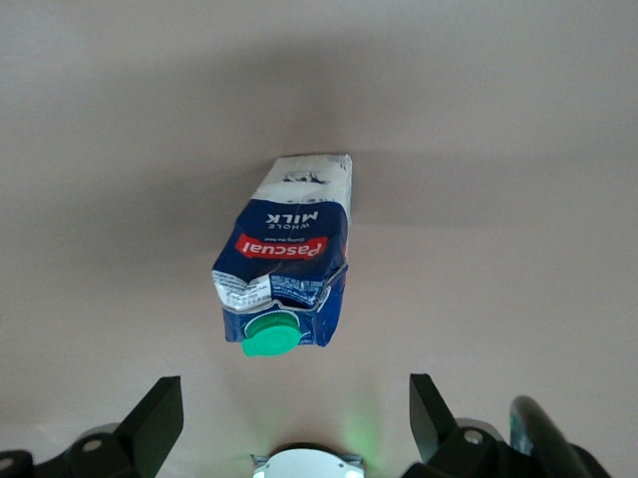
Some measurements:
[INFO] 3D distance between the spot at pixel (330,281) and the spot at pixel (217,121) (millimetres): 225
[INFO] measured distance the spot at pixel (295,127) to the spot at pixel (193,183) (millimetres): 124
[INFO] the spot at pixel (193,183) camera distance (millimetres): 401
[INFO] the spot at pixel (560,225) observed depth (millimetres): 394
